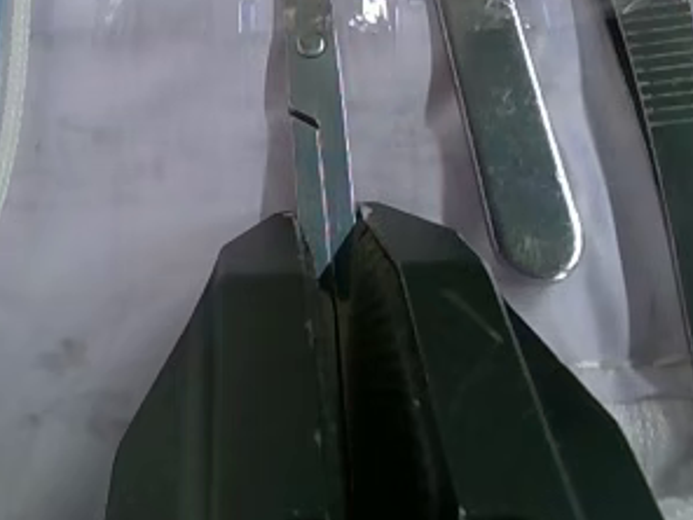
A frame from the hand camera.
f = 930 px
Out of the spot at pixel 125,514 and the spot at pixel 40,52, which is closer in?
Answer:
spot at pixel 125,514
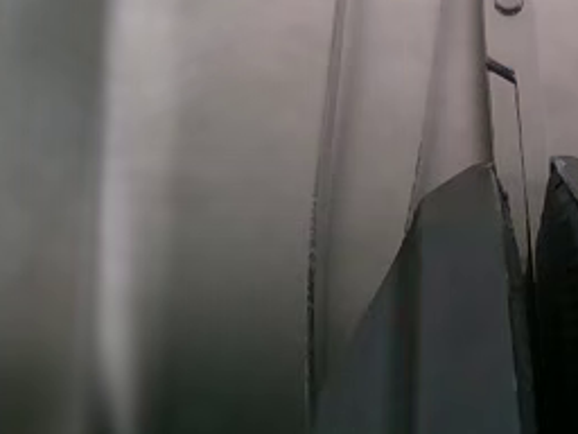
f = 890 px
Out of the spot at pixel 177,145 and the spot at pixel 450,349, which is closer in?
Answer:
spot at pixel 450,349
